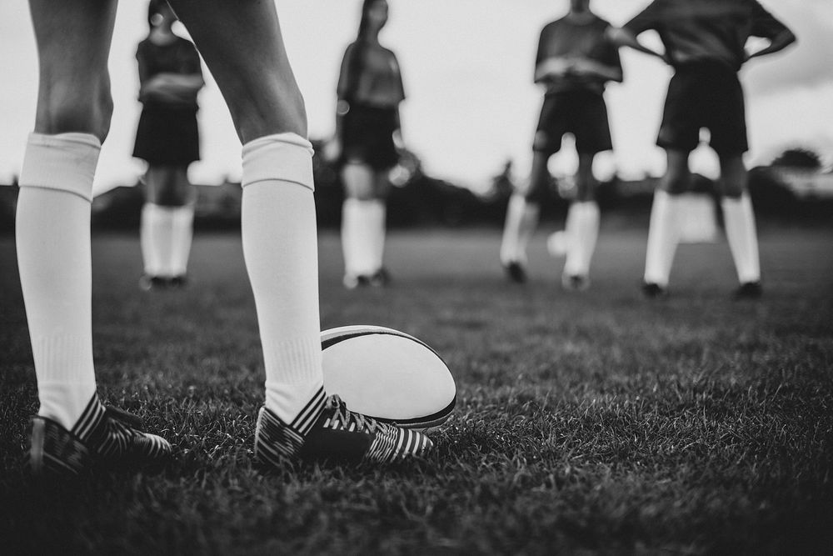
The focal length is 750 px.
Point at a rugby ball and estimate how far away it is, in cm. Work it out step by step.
Location: (387, 375)
Endpoints: (321, 343), (452, 407)
Size in pixels = √((452 − 321)² + (407 − 343)²) = 146 px
Actual size ≈ 22.2 cm
Distance from the camera = focal length × actual size ÷ size in pixels = 750 × 22.2 ÷ 146 = 114.0 cm
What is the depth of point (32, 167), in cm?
93.6
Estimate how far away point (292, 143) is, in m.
0.985
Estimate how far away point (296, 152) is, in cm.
98.8
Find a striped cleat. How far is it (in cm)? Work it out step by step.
Location: (333, 437)
Endpoints: (255, 433), (431, 442)
Size in pixels = √((431 − 255)² + (442 − 433)²) = 176 px
Actual size ≈ 23.5 cm
Distance from the camera = focal length × actual size ÷ size in pixels = 750 × 23.5 ÷ 176 = 100.1 cm
